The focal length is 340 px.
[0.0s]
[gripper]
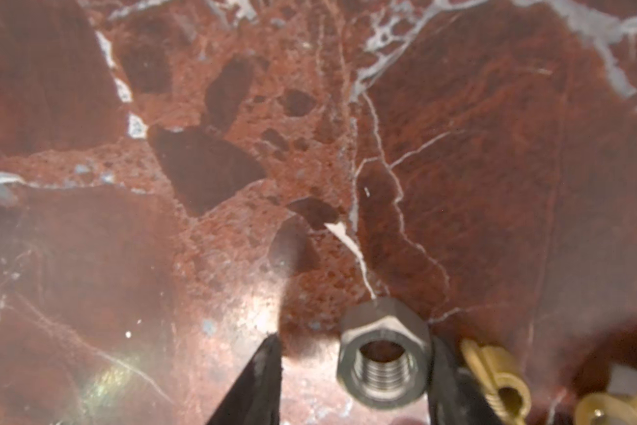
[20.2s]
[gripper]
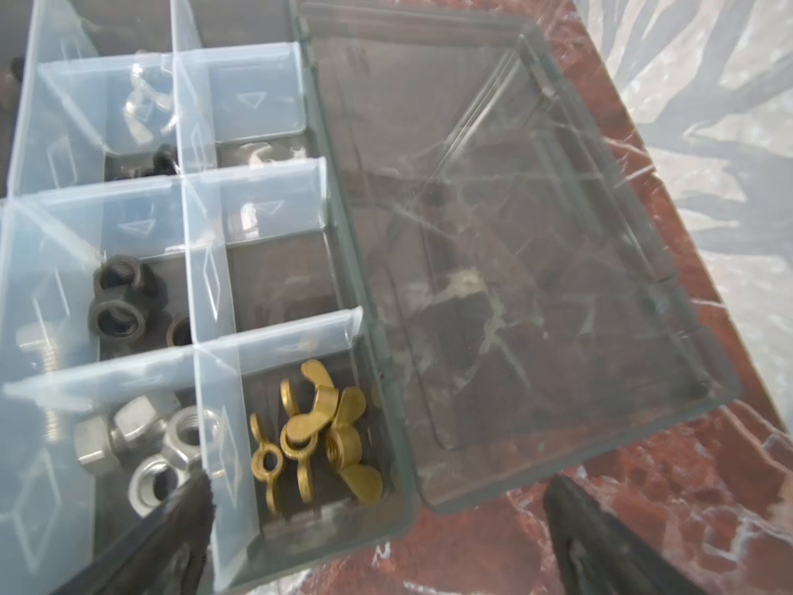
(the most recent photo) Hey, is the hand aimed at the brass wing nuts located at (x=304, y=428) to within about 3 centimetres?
nope
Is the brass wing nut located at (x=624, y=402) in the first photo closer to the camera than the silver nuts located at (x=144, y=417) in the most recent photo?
yep
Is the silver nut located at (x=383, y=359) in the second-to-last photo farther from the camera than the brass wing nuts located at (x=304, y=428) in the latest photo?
nope
